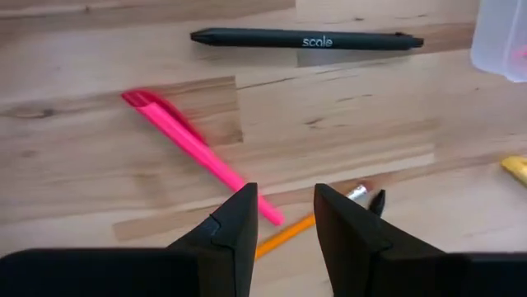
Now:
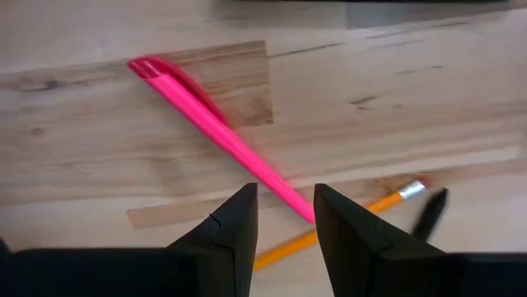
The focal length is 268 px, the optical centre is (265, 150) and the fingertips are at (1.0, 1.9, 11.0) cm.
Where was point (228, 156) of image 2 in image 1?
[205, 171]
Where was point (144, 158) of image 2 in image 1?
[129, 175]
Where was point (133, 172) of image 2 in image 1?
[119, 187]
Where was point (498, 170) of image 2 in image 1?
[421, 173]
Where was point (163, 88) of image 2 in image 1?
[151, 115]
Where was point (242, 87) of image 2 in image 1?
[217, 113]
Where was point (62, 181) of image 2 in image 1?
[51, 199]
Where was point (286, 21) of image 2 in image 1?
[251, 61]
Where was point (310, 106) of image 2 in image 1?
[273, 126]
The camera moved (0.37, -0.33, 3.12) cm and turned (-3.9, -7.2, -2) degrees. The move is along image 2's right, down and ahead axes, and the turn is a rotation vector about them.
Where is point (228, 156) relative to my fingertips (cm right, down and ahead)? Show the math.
Same point in image 1: (205, 171)
Lens distortion: small
Corrected for the turn = (205, 171) rotated by (3.9, 7.2, 2) degrees = (239, 151)
Shift in x = 239 − 228 = 11 px
Pixels from centre = 239 − 265 = -26 px
Depth = (focal length × move right − pixels from centre × move ahead) / shift = (268 × 0.37 − (-26) × 3.12) / 11 = (99.16 − (-81.12)) / 11 = 180.28 / 11 = 16.4 cm
Right of the camera = (x − centre x) × depth / focal length = (228 − 265) × 16.4 / 268 = -2.3 cm
Down from the camera = (y − centre y) × depth / focal length = (156 − 150) × 16.4 / 268 = 0.4 cm
From the fingertips = (right, down, depth) − fingertips = (-2.3, 0.4, 16.4) − (1.0, 1.9, 11.0) = (-3.3, -1.5, 5.4) cm
Would the fingertips close on that exact spot? no
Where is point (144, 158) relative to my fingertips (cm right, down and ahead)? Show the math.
Same point in image 1: (129, 175)
Lens distortion: small
Corrected for the turn = (129, 175) rotated by (3.9, 7.2, 2) degrees = (169, 152)
Shift in x = 169 − 144 = 25 px
Pixels from centre = 169 − 265 = -96 px
Depth = (focal length × move right − pixels from centre × move ahead) / shift = (268 × 0.37 − (-96) × 3.12) / 25 = (99.16 − (-299.52)) / 25 = 398.68 / 25 = 15.9 cm
Right of the camera = (x − centre x) × depth / focal length = (144 − 265) × 15.9 / 268 = -7.2 cm
Down from the camera = (y − centre y) × depth / focal length = (158 − 150) × 15.9 / 268 = 0.5 cm
From the fingertips = (right, down, depth) − fingertips = (-7.2, 0.5, 15.9) − (1.0, 1.9, 11.0) = (-8.2, -1.4, 4.9) cm
Would the fingertips close on that exact spot? no
